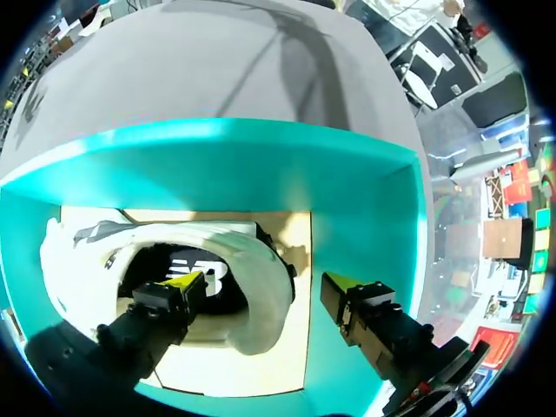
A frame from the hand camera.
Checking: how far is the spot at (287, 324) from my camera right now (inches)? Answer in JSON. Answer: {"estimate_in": 7.1}
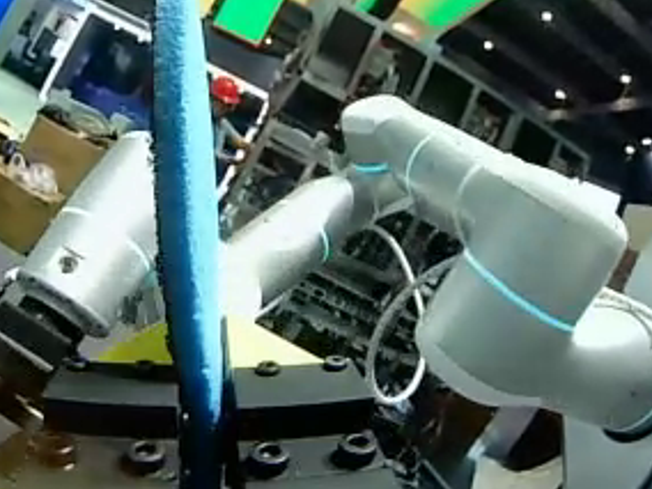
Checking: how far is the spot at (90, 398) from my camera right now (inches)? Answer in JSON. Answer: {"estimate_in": 3.0}
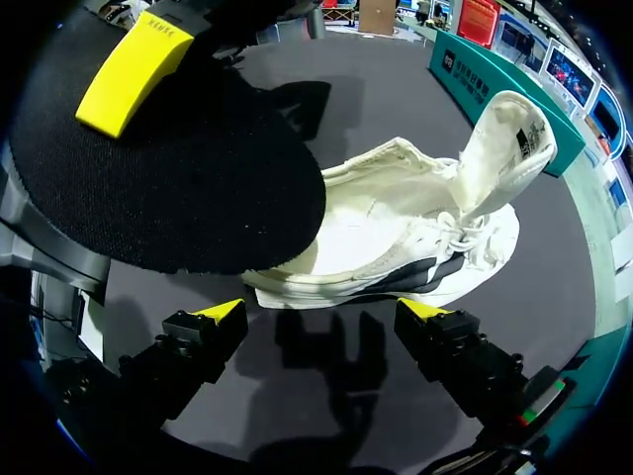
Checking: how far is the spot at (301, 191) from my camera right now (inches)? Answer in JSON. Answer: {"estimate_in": 3.5}
